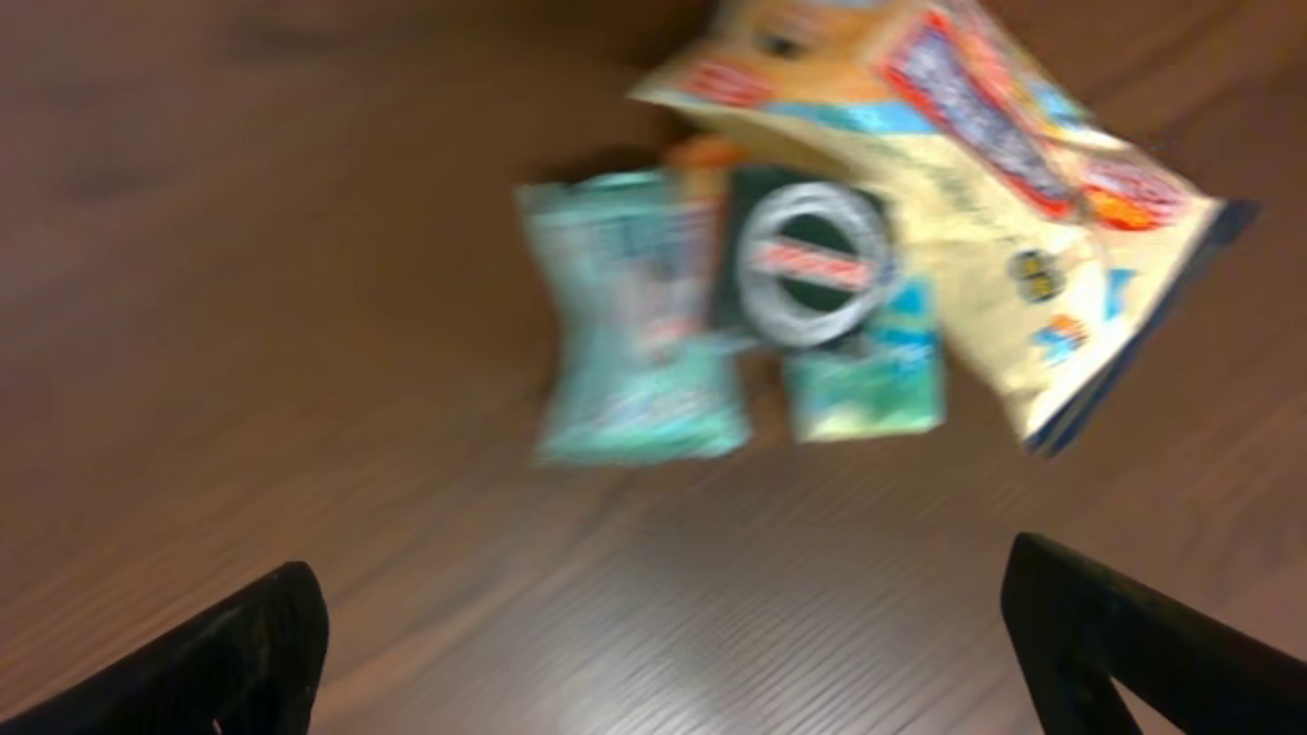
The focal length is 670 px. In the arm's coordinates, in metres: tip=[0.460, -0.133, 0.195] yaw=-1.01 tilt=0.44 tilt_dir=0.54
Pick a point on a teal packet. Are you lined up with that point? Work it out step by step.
Teal packet: at (646, 407)
Where the gripper would land: (645, 452)
Offset right in the image: about 0.000 m
Offset up in the image: about 0.019 m
Image right, in the arm's axes = (cos(yaw), sin(yaw)) = (cos(-1.01), sin(-1.01)) = (0.532, -0.847)
Image up, in the arm's axes = (-sin(yaw), cos(yaw)) = (0.847, 0.532)
Move = offset right * image right + offset up * image up = 0.000 * (0.532, -0.847) + 0.019 * (0.847, 0.532) = (0.016, 0.010) m
Target = tip + move = (0.460, -0.133) + (0.016, 0.010) = (0.476, -0.123) m
Distance to move = sqrt(0.016^2 + 0.010^2) = 0.019 m
Lined up (within 0.02 m)? 0.019 < 0.02, so yes
